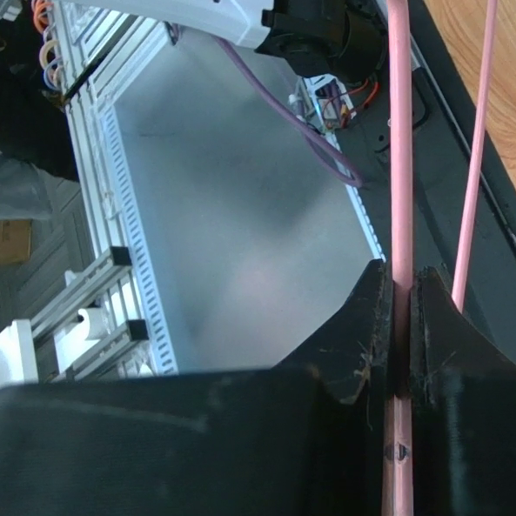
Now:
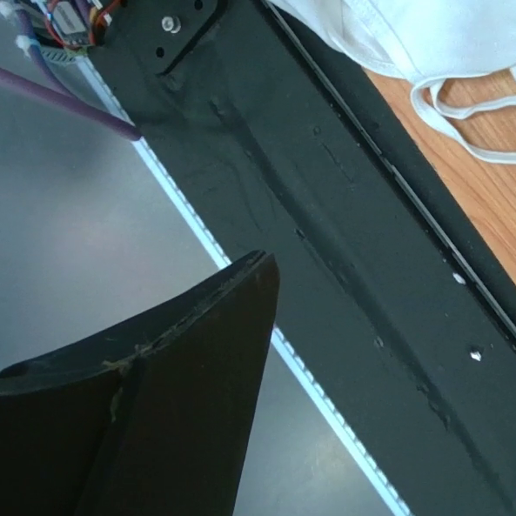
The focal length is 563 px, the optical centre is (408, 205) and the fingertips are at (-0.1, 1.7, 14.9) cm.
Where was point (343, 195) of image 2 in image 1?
[476, 245]
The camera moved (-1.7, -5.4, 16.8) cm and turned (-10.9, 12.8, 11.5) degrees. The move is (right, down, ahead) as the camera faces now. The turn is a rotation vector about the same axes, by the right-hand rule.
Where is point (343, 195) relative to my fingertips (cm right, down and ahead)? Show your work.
Match in image 1: (476, 245)
Lens distortion: small
Corrected for the turn = (476, 245) rotated by (10.9, -12.8, -11.5) degrees = (346, 136)
Parallax in y = 136 - 195 = -59 px
Pixels from centre = 136 - 205 = -69 px
Depth = (focal length × move down - pixels from centre × move ahead) / parallax = (563 × (-5.4) - (-69) × 16.8) / (-59) = (-3040.2 - (-1159.2)) / (-59) = -1881 / (-59) = 31.9 cm
Right of the camera = (x - centre x) × depth / focal length = (343 - 408) × 31.9 / 563 = -3.7 cm
Down from the camera = (y - centre y) × depth / focal length = (195 - 205) × 31.9 / 563 = -0.6 cm
From the fingertips = (right, down, depth) - fingertips = (-3.7, -0.6, 31.9) - (-0.1, 1.7, 14.9) = (-3.6, -2.3, 17.0) cm
If I closed now, would that point be between the fingertips? no
